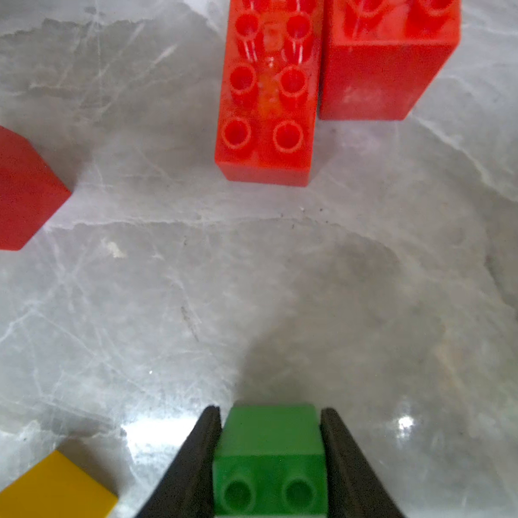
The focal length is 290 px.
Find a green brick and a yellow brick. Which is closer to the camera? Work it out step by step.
Green brick: at (270, 456), depth: about 7.9 cm
Yellow brick: at (54, 491), depth: about 10.1 cm
Comparison: 7.9 < 10.1
Closer to the camera: green brick
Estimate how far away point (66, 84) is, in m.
0.120
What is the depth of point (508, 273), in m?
0.105
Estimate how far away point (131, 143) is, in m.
0.117
